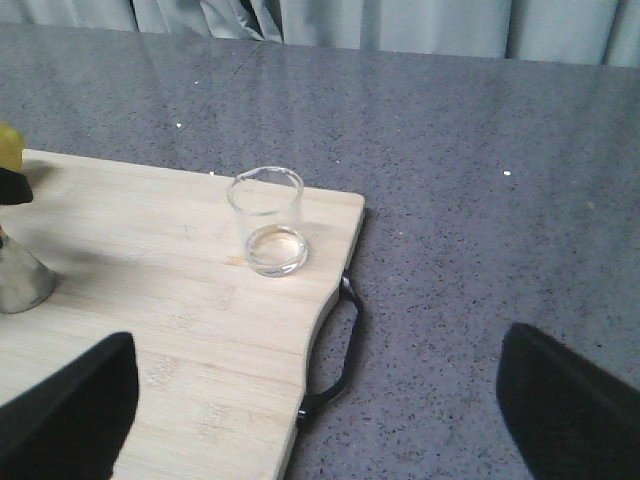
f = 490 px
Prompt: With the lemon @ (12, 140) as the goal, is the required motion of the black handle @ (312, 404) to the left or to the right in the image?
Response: left

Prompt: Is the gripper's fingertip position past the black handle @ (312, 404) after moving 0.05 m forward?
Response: no

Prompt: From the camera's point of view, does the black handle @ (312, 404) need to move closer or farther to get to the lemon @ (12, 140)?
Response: farther

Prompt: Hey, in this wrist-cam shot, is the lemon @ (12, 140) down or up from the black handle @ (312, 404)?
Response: up

